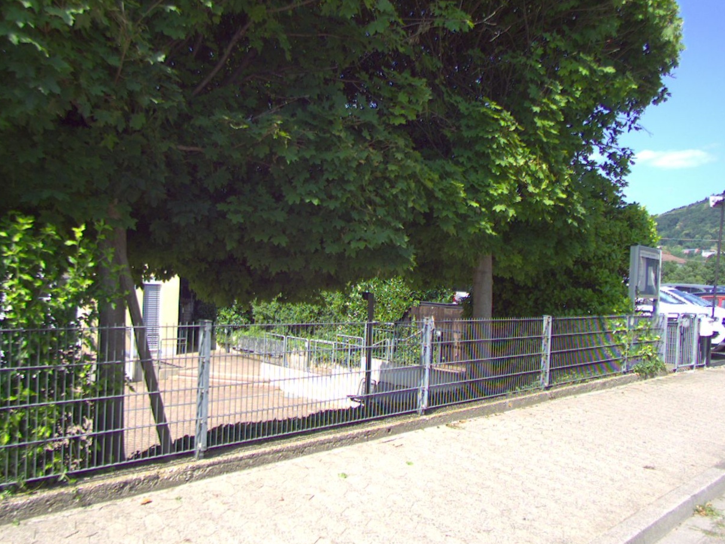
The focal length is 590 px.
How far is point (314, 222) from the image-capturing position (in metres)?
4.92

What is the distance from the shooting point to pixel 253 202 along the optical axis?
4631 millimetres

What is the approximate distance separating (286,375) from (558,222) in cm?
1085

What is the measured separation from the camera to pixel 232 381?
17.4 m

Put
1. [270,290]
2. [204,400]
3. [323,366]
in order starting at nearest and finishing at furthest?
1. [270,290]
2. [204,400]
3. [323,366]

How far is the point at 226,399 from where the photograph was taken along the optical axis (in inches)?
598

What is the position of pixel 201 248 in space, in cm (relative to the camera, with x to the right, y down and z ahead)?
(-134, -19, 479)

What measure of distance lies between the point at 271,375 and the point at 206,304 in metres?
11.2

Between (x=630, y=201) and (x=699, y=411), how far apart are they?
371 cm

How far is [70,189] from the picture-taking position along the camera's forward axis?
3.64 metres

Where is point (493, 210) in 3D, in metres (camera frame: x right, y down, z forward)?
(1.34, -0.62, 6.49)

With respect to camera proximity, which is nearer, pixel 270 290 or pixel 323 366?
pixel 270 290

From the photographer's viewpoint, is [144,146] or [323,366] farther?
[323,366]

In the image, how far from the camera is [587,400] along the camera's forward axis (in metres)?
7.89

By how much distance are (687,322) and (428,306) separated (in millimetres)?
6705

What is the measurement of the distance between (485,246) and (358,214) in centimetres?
261

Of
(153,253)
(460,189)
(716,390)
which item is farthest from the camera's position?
(716,390)

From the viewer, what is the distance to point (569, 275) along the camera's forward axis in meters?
10.1

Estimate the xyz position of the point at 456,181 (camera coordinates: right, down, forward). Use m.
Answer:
(0.90, -0.85, 6.06)

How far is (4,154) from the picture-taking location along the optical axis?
3.25 metres

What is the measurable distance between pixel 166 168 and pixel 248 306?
3205mm

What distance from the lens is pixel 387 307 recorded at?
1762cm

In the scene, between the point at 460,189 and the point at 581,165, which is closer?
the point at 460,189
